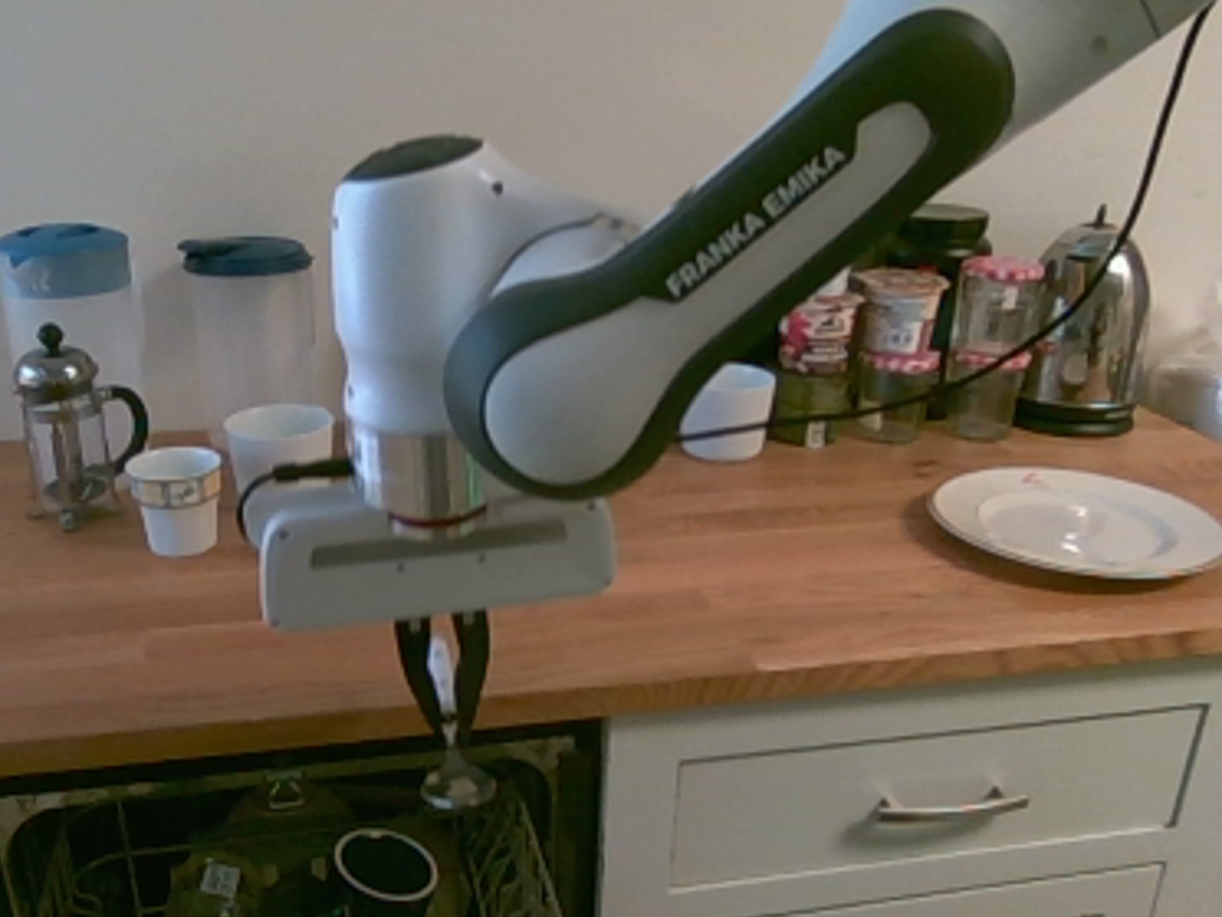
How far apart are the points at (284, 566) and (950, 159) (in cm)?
38.2
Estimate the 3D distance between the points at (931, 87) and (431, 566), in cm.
35.3
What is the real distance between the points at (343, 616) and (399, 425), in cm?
12.6
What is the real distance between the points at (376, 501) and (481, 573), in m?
0.080
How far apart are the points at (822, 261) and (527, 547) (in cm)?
26.2
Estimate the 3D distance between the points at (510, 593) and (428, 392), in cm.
14.3
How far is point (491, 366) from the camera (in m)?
0.543
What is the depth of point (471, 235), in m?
0.609
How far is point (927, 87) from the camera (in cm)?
48.2
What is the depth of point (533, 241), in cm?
61.7
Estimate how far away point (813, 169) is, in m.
0.495
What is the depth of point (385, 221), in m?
0.603
